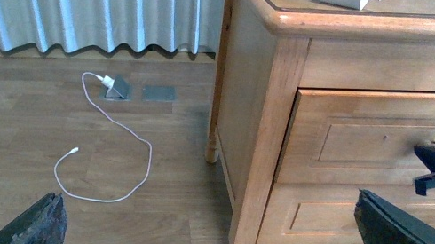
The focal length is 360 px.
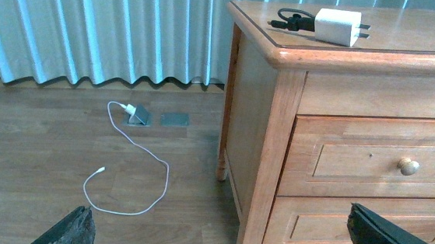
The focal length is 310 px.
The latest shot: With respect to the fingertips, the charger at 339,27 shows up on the right side of the frame.
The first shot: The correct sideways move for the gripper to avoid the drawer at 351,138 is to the left.
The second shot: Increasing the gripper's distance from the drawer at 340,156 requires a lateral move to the left.
